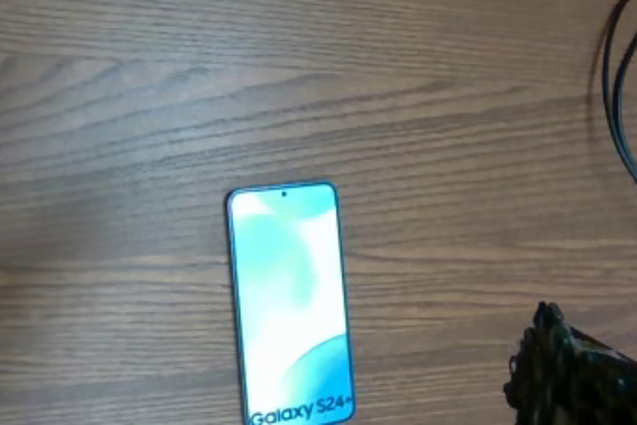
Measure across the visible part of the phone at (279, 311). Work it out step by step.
Physical size: about 7.5 cm
Endpoints: (237, 315), (346, 305)
Size in the image = sqrt((346 - 237)^2 + (315 - 305)^2) = 109 px
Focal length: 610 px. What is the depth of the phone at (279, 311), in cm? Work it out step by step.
Distance from the camera = focal length * physical size / size in the image = 610 * 7.5 / 109 = 42.0 cm
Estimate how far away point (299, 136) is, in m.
0.412
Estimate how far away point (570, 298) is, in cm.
47.5
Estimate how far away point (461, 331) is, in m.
0.442
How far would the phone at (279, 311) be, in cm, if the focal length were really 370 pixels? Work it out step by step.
Distance from the camera = focal length * physical size / size in the image = 370 * 7.5 / 109 = 25.5 cm
